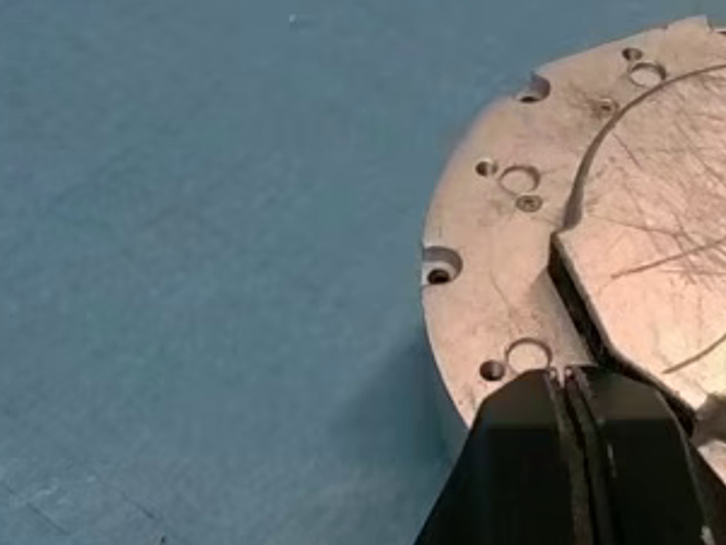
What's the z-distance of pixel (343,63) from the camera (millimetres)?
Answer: ~206 millimetres
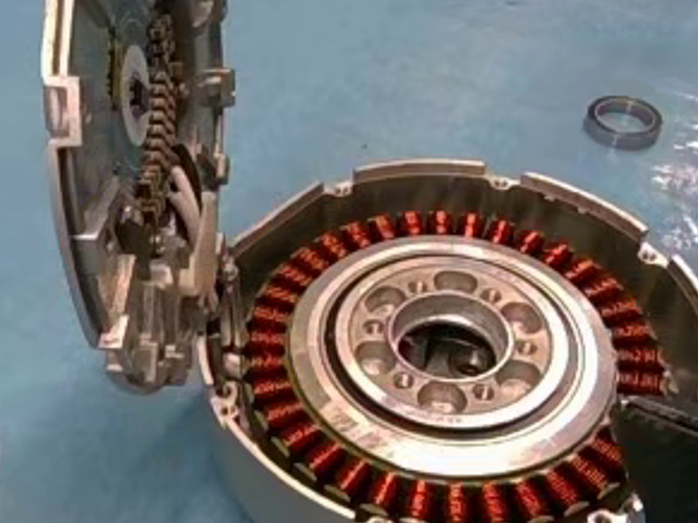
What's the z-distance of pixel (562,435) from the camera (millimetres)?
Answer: ~167 millimetres
